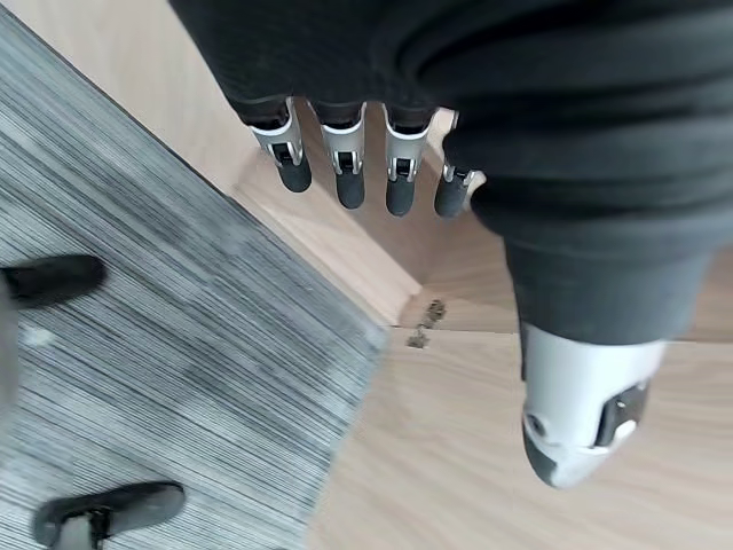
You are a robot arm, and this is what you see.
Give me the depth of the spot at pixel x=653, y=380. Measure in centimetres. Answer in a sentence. Its depth is about 35.0 cm.
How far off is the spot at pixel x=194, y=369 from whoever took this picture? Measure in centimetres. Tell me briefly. About 60.4 cm.
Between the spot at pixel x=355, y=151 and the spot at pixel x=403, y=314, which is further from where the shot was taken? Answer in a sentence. It would be the spot at pixel x=403, y=314.
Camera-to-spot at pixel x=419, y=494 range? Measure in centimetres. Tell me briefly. Estimated at 48.7 cm.
